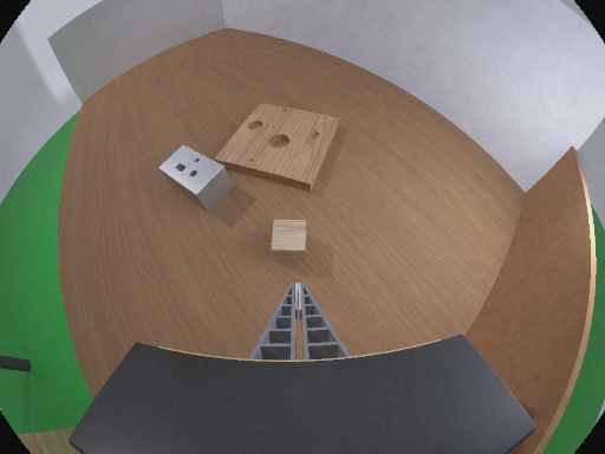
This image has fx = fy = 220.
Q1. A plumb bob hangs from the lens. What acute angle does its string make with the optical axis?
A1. Approximately 26 deg.

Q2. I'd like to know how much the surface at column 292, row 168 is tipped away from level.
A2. Approximately 0 deg.

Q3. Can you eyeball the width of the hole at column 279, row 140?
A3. Approximately 0.04 metres.

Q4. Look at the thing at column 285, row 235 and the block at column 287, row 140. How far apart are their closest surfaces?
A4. Approximately 0.08 metres.

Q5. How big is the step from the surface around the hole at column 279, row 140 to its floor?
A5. Approximately 0.02 metres.

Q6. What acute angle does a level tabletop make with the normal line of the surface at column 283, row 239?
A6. Approximately 90 deg.

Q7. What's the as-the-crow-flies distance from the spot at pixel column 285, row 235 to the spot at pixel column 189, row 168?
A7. Approximately 0.21 metres.

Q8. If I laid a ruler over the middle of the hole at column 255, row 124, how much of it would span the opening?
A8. Approximately 0.03 metres.

